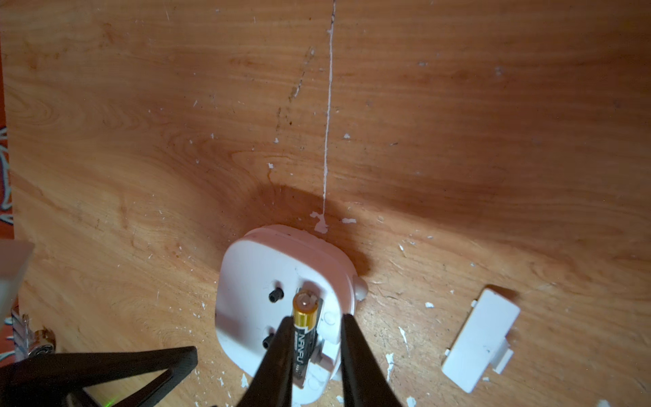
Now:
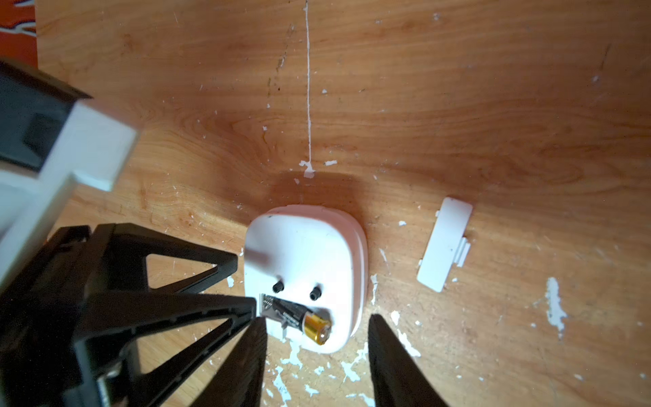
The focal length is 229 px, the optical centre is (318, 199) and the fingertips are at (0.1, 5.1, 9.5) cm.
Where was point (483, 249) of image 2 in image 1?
[524, 353]
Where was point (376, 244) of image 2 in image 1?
[396, 321]
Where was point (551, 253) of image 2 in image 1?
[608, 374]
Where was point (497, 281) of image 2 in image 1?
[537, 390]
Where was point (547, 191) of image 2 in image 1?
[613, 305]
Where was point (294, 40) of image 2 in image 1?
[313, 67]
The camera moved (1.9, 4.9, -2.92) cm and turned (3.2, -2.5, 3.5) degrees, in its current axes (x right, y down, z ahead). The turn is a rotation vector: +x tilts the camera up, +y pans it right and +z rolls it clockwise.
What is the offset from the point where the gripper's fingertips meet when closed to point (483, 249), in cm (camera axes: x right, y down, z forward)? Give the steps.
Match in image 1: (524, 353)
Lens distortion: small
Without the rotation = (524, 353) rotated by (-3.2, 2.5, -3.5) degrees = (562, 365)
Disparity in y = 365 − 249 = 116 px
Pixels from centre = 365 − 199 = 166 px
Depth = (focal length × move down − pixels from centre × move ahead) / disparity = (229 × 4.9 − 166 × (-2.92)) / 116 = (1122.1 − (-484.72)) / 116 = 1606.82 / 116 = 13.9 cm
Right of the camera ≈ 10.0 cm
Down from the camera ≈ 2.8 cm
Offset = (right, down, depth) − fingertips = (10.0, 2.8, 13.9) − (0.1, 5.1, 9.5) = (9.9, -2.3, 4.4) cm
Between the fingers? no
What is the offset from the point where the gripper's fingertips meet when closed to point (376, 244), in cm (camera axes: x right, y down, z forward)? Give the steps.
Match in image 1: (396, 321)
Lens distortion: small
Without the rotation = (396, 321) rotated by (-3.2, 2.5, -3.5) degrees = (418, 335)
Disparity in y = 335 − 244 = 91 px
Pixels from centre = 335 − 199 = 136 px
Depth = (focal length × move down − pixels from centre × move ahead) / disparity = (229 × 4.9 − 136 × (-2.92)) / 91 = (1122.1 − (-397.12)) / 91 = 1519.22 / 91 = 16.7 cm
Right of the camera ≈ 4.2 cm
Down from the camera ≈ 3.0 cm
Offset = (right, down, depth) − fingertips = (4.2, 3.0, 16.7) − (0.1, 5.1, 9.5) = (4.1, -2.1, 7.2) cm
Between the fingers? no
